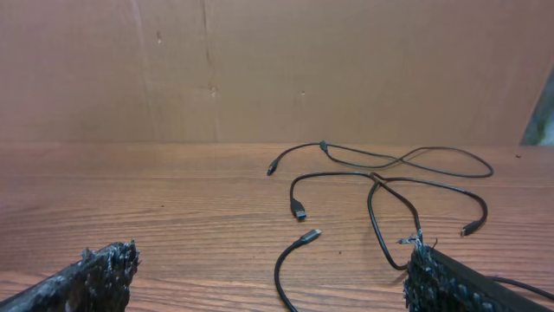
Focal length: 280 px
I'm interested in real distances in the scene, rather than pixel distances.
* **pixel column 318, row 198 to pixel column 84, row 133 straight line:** 584 mm
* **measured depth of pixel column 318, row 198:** 440 mm
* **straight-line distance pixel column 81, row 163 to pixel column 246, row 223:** 403 mm
